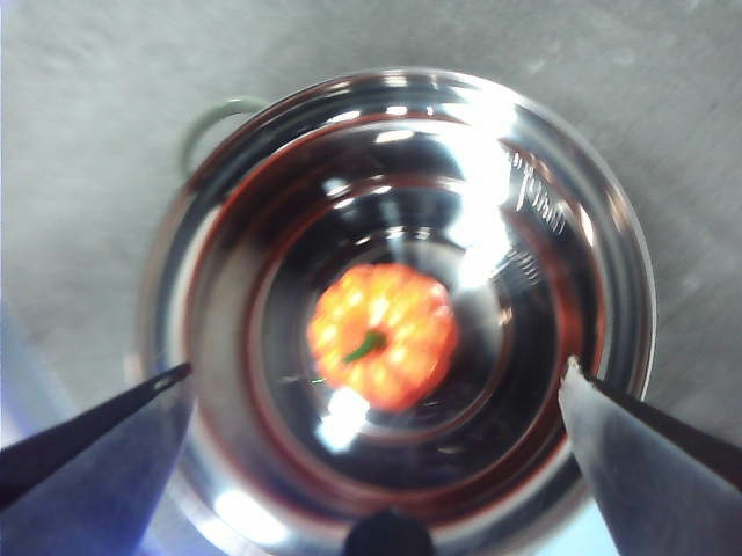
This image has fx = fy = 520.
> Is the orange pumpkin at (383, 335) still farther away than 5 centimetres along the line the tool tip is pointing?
yep
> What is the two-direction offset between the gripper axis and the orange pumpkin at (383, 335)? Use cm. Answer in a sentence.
In gripper coordinates, pointing the fingers straight at the orange pumpkin at (383, 335) calls for a shift of 0.2 centimetres right and 5.1 centimetres down.
